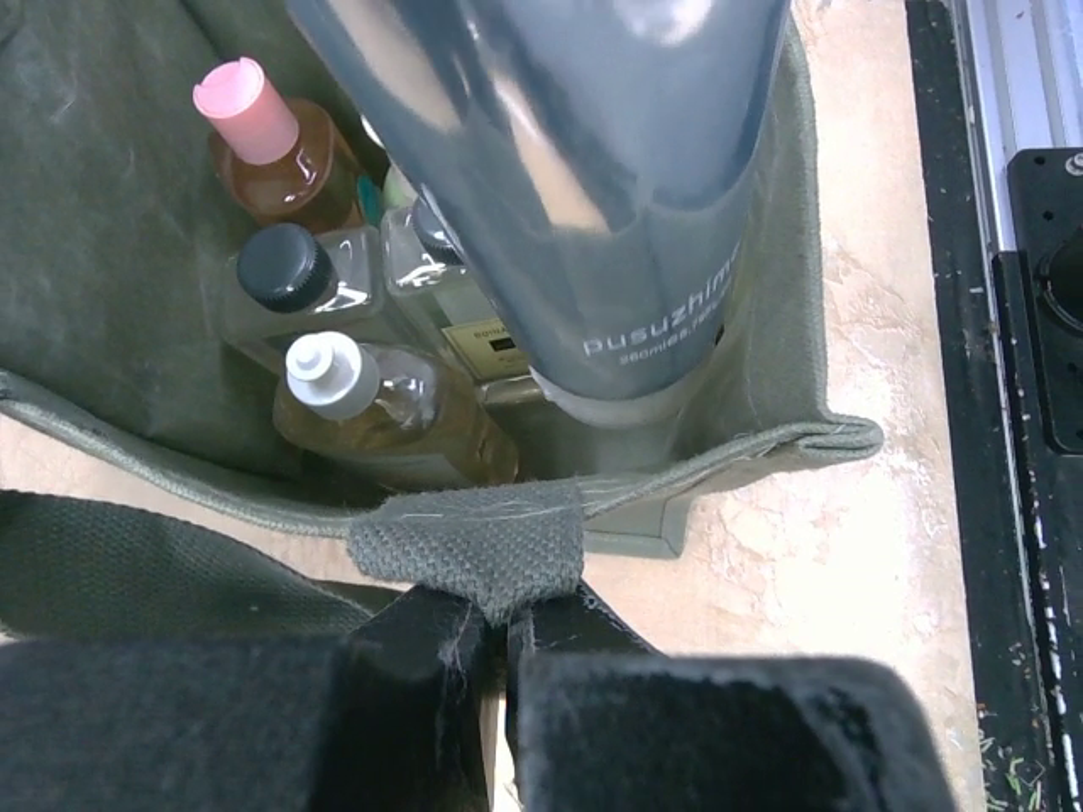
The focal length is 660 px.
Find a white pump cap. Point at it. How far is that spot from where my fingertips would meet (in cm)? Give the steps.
Where the fingertips would meet: at (513, 522), depth ≈ 14.8 cm
White pump cap: at (332, 373), depth ≈ 24.0 cm
Ahead = object depth - fingertip depth = 24.0 - 14.8 = 9.2 cm
Right of the fingertips ≈ -7.1 cm
Down from the fingertips ≈ -3.9 cm
Distance = √(ahead² + right² + down²) = √(9.2² + (-7.1)² + (-3.9)²) = 12.3 cm
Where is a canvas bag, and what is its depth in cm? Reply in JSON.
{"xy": [122, 229], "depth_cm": 25.9}
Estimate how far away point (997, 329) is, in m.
0.411
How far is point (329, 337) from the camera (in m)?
0.249
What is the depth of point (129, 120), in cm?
25.6
